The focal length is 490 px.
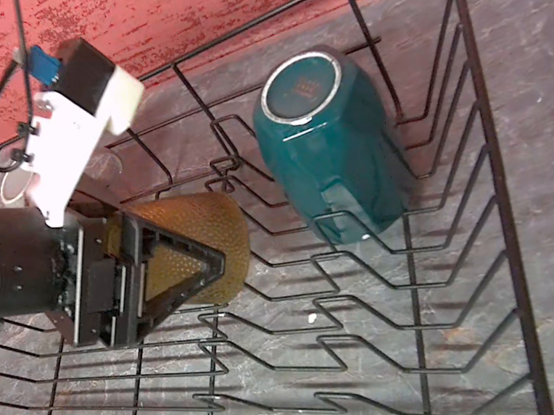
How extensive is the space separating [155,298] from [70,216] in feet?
0.224

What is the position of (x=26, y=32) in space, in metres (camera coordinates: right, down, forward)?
(-0.301, -0.198, 0.549)

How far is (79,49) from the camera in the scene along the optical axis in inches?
9.51

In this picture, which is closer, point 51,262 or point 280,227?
point 51,262

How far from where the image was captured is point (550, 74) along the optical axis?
0.396m

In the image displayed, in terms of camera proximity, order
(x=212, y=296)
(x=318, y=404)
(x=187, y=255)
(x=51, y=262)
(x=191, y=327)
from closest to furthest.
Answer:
1. (x=51, y=262)
2. (x=187, y=255)
3. (x=212, y=296)
4. (x=318, y=404)
5. (x=191, y=327)

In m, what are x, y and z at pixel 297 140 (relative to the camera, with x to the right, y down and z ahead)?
(0.008, -0.035, 0.290)

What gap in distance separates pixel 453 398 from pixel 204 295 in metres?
0.164

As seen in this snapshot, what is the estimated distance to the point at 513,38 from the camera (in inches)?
16.56

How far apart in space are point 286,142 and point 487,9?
9.40 inches

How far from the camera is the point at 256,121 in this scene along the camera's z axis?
0.308 metres

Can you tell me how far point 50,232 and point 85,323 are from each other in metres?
0.050

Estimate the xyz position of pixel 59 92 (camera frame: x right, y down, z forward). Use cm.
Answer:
(-11.3, -5.6, 23.9)

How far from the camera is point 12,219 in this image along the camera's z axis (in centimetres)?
23.4

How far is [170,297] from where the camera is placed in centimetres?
27.3

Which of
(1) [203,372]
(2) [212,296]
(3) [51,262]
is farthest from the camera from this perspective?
(1) [203,372]

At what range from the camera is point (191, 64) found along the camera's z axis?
0.588 meters

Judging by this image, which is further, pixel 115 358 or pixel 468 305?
pixel 115 358

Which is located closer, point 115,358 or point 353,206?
point 353,206

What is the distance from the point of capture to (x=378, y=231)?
359mm

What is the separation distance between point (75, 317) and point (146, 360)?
0.698ft

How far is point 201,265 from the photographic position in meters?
0.292

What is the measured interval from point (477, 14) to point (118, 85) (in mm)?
309
